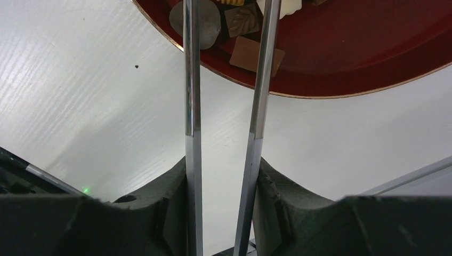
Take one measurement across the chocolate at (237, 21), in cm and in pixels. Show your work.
Physical size: about 2.0 cm
Opposite edges: (226, 24), (257, 16)
Apparent size = sqrt((257 - 226)^2 + (24 - 16)^2) = 32 px
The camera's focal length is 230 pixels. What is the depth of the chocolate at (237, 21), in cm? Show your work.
Distance = focal length * physical size / apparent size = 230 * 2.0 / 32 = 14.4 cm
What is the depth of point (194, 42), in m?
0.088
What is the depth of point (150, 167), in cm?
26.1
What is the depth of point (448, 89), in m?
0.197
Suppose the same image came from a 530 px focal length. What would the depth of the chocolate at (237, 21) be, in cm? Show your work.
Distance = focal length * physical size / apparent size = 530 * 2.0 / 32 = 33.1 cm
